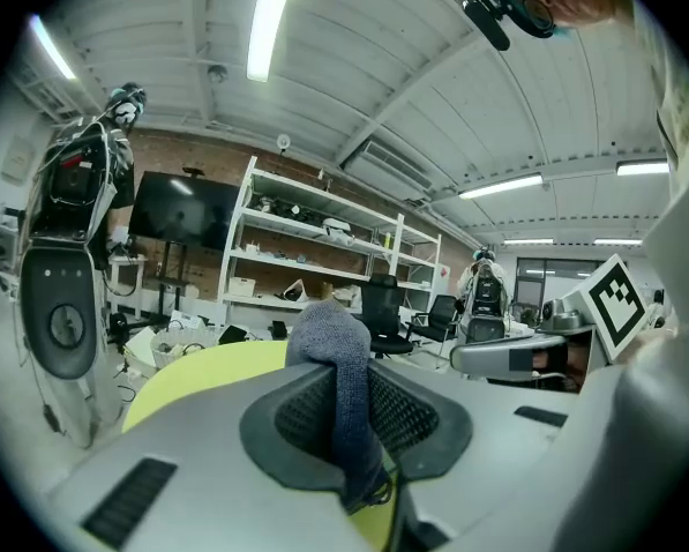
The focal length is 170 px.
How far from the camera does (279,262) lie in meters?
1.798

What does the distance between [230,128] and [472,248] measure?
22.134 ft

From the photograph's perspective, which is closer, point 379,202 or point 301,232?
point 301,232

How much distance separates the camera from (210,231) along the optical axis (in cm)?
160.9

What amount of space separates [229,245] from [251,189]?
3.288 ft

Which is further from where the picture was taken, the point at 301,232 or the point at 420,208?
the point at 420,208

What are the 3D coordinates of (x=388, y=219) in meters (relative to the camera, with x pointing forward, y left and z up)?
(2.380, -0.622, 0.799)

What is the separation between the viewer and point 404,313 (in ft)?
9.026

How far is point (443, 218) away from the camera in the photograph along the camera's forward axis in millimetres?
3402

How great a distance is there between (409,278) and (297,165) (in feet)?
9.842

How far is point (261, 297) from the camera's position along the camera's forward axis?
5.943ft

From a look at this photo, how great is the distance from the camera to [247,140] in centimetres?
191.5

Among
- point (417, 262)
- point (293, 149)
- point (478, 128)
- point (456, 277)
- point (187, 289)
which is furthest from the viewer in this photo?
point (456, 277)

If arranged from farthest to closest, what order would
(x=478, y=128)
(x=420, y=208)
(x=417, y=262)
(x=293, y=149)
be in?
(x=420, y=208)
(x=417, y=262)
(x=293, y=149)
(x=478, y=128)

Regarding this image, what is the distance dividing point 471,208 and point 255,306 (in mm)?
4679

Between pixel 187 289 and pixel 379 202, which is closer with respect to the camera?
pixel 187 289

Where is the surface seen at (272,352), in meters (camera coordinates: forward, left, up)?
(0.520, 0.231, -0.248)

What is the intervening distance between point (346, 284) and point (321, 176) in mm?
1689

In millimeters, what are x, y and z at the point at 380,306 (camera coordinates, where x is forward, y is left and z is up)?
(2052, -426, -368)

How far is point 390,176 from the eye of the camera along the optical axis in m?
2.454

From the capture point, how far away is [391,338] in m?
1.749

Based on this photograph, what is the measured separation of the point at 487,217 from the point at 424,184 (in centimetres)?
236.4

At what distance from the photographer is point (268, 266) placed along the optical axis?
2.336 metres
